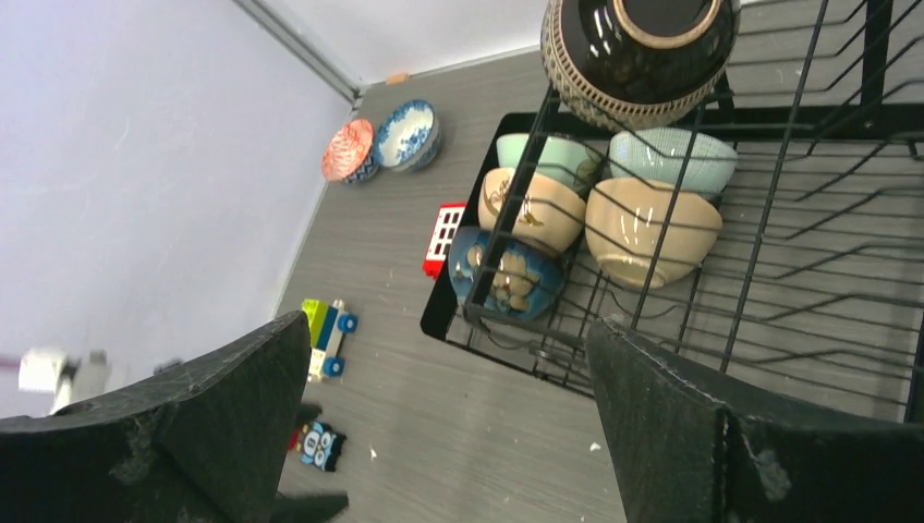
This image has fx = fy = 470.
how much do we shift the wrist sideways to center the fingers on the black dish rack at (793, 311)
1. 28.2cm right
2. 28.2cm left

1. 28.2cm right

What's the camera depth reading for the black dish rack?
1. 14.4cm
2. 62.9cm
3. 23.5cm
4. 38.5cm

4. 38.5cm

